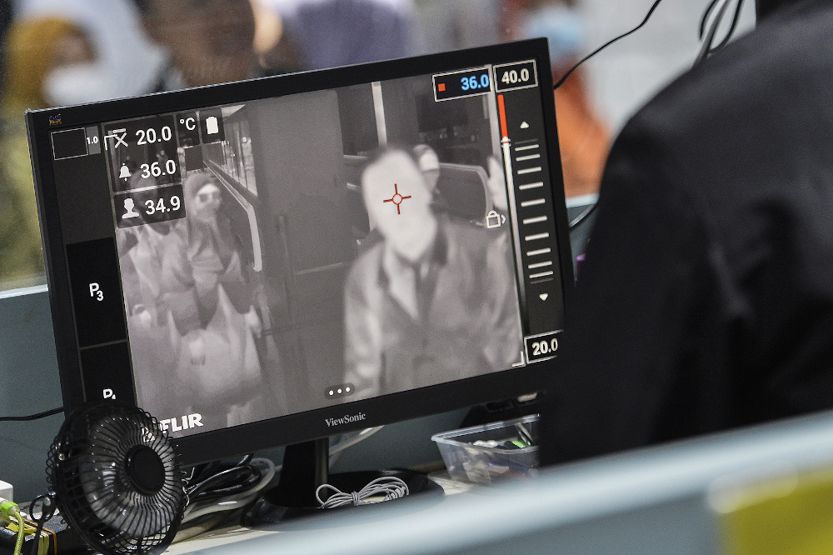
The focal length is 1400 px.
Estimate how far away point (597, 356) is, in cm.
85.8
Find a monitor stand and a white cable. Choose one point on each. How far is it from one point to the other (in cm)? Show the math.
Monitor stand: at (312, 476), depth: about 135.7 cm
White cable: at (364, 492), depth: about 135.1 cm
Gap across the image: about 5.2 cm
Depth gap = 135.7 - 135.1 = 0.6 cm
Total distance = sqrt(gap across the image^2 + depth gap^2) = sqrt(5.2^2 + 0.6^2) = 5.2 cm
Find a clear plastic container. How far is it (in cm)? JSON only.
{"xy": [489, 456], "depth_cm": 136.4}
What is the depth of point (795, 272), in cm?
81.3
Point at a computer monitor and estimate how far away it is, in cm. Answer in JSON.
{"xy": [309, 247], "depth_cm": 130.2}
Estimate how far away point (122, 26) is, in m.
1.443
